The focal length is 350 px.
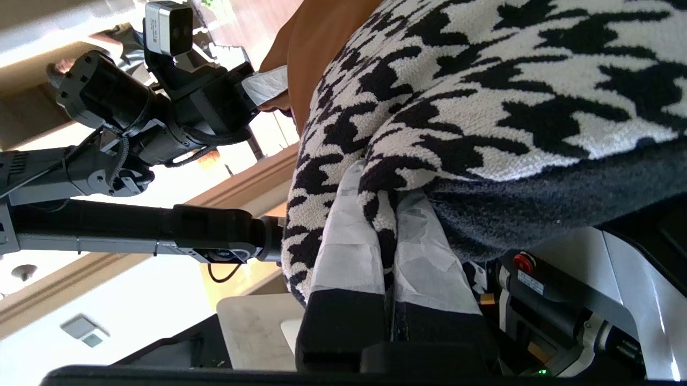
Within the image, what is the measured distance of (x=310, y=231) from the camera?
0.146m

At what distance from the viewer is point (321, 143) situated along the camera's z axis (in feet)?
0.500

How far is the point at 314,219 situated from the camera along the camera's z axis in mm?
146

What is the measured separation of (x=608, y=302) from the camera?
0.516 m
